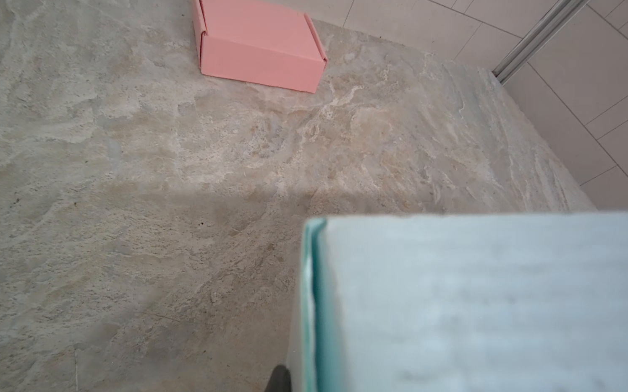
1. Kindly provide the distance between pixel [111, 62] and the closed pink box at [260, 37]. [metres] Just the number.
0.160
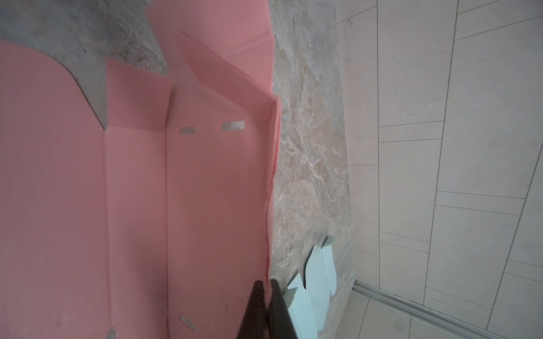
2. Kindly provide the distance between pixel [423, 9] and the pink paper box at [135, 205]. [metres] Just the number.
0.559
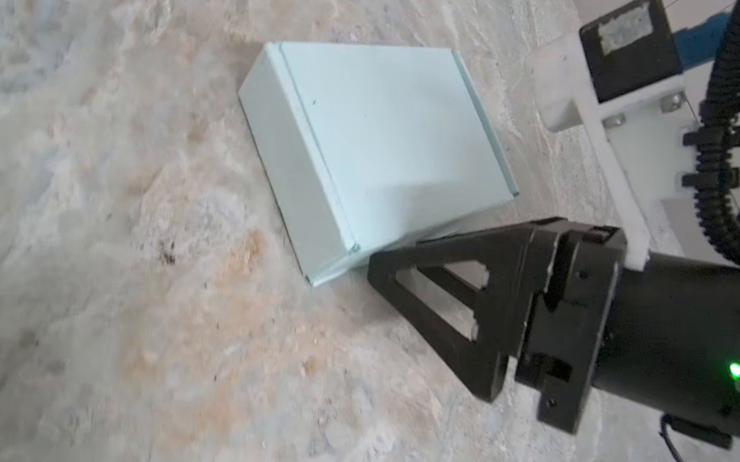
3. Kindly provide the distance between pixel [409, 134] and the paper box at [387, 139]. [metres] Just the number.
0.019
